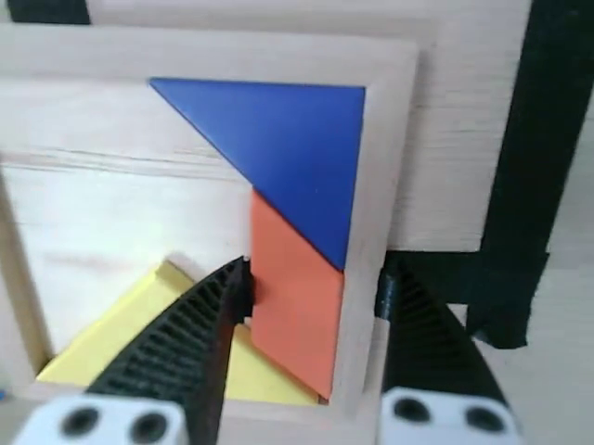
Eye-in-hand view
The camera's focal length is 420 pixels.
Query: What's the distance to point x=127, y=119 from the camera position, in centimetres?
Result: ~11.0 centimetres.
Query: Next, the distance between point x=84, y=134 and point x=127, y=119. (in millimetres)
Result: ~13 millimetres.
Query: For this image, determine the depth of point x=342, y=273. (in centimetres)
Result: ~12.4 centimetres.
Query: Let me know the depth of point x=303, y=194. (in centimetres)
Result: ~11.2 centimetres.
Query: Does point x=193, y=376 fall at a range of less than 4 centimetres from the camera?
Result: No.
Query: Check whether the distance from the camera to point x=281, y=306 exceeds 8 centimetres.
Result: Yes.
